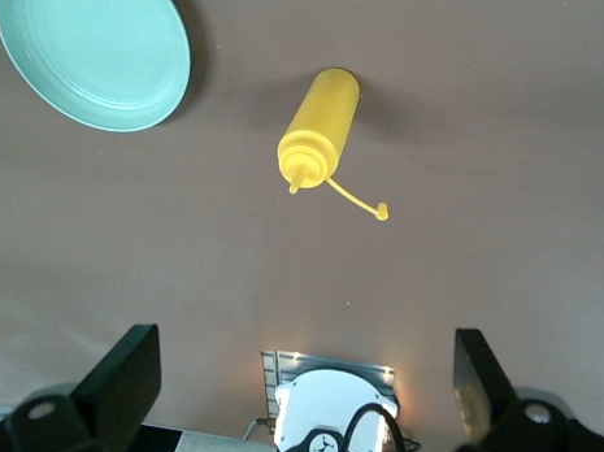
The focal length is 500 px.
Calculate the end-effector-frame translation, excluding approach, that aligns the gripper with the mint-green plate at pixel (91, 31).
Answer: Left 222 mm, up 140 mm.
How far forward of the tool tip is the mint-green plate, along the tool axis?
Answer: About 322 mm.
